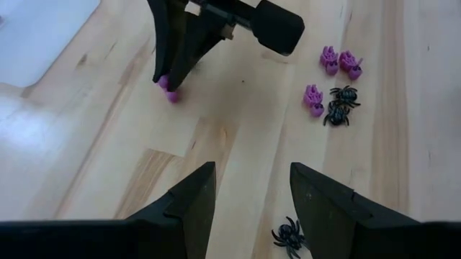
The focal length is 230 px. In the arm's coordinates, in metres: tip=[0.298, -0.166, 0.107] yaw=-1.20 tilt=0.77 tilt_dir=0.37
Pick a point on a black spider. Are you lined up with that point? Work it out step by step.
Black spider: at (289, 236)
Going straight down, the gripper lands at: (243, 203)
Offset right in the image ≈ 0.039 m
Offset up in the image ≈ -0.027 m
Image right, in the arm's axes = (cos(yaw), sin(yaw)) = (cos(-1.20), sin(-1.20)) = (0.362, -0.932)
Image up, in the arm's axes = (-sin(yaw), cos(yaw)) = (0.932, 0.362)
Move = offset right * image right + offset up * image up = 0.039 * (0.362, -0.932) + (-0.027) * (0.932, 0.362) = (-0.011, -0.046) m
New position = tip + move = (0.298, -0.166) + (-0.011, -0.046) = (0.287, -0.212) m
Length of the move = sqrt((-0.011)^2 + (-0.046)^2) = 0.047 m
Lined up (within 0.02 m)? 0.047 >= 0.02, so no
